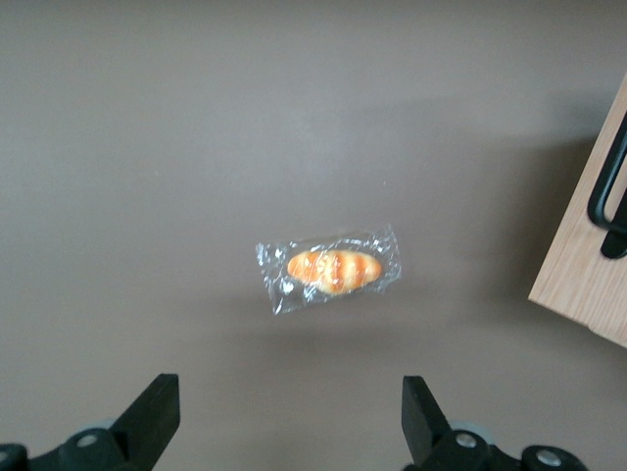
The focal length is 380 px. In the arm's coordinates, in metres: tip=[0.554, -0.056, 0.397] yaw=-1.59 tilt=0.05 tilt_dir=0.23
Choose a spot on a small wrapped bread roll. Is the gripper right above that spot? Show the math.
Small wrapped bread roll: pixel (334, 270)
Spot straight below the gripper: (309, 244)
Offset right in the image ≈ 0.034 m
Offset up in the image ≈ -0.032 m
Image right, in the arm's axes = (cos(yaw), sin(yaw)) = (cos(-1.59), sin(-1.59)) = (-0.019, -1.000)
Image up, in the arm's axes = (-sin(yaw), cos(yaw)) = (1.000, -0.019)
Move = offset right * image right + offset up * image up = 0.034 * (-0.019, -1.000) + (-0.032) * (1.000, -0.019) = (-0.033, -0.033) m
Target = tip + move = (0.554, -0.056) + (-0.033, -0.033) = (0.521, -0.089) m
Length of the move = sqrt((-0.033)^2 + (-0.033)^2) = 0.047 m
Lined up (within 0.02 m)? 0.047 >= 0.02, so no
